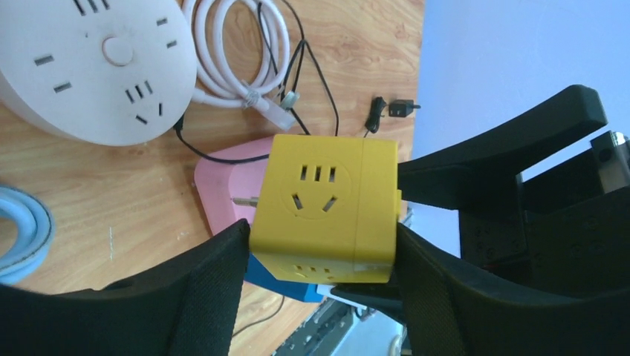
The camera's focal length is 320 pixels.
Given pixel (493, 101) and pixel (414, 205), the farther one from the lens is pixel (414, 205).
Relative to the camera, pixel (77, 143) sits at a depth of 0.182 metres.
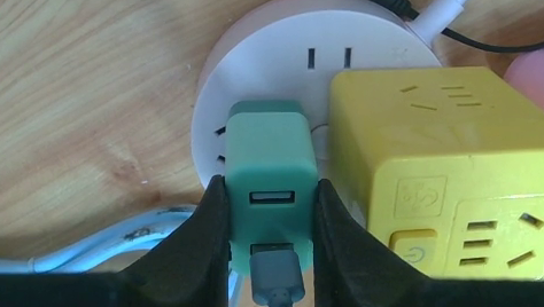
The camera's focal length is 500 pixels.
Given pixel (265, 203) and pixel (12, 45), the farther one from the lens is pixel (12, 45).
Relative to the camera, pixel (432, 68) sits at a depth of 0.170 metres.
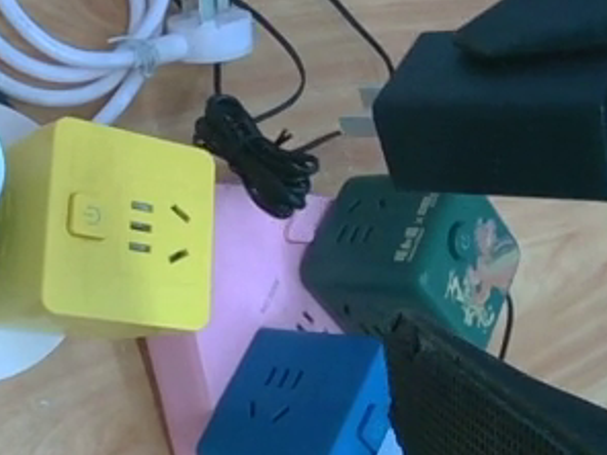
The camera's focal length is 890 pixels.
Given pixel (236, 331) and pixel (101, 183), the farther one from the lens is pixel (236, 331).
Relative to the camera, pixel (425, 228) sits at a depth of 0.340 metres.
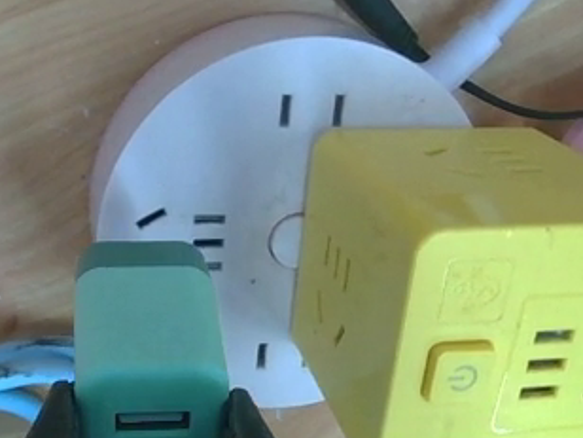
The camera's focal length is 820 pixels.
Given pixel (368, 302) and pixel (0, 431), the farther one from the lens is pixel (0, 431).
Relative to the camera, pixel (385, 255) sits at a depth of 0.158 metres.
